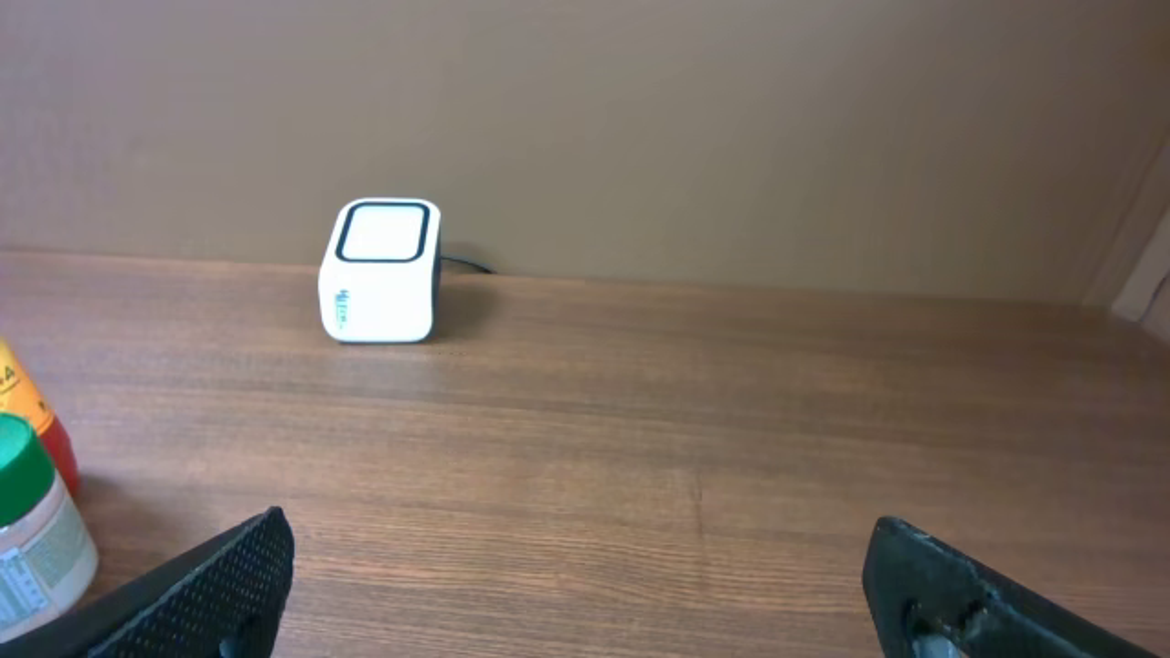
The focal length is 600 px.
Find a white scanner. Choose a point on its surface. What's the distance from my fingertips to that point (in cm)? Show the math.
Where the fingertips would meet: pixel (578, 544), depth ≈ 9.5 cm
White scanner: pixel (379, 265), depth ≈ 47.9 cm
Forward = object depth - fingertip depth = 47.9 - 9.5 = 38.4 cm
Right of the fingertips ≈ -16.2 cm
Down from the fingertips ≈ -8.4 cm
Distance = sqrt(forward^2 + right^2 + down^2) = sqrt(38.4^2 + (-16.2)^2 + (-8.4)^2) = 42.5 cm
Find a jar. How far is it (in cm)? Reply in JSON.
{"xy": [46, 545], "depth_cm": 23.7}
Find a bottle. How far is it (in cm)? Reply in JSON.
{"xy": [30, 403], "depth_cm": 29.3}
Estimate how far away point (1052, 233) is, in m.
0.598
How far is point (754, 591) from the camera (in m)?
0.295
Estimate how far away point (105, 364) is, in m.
0.450
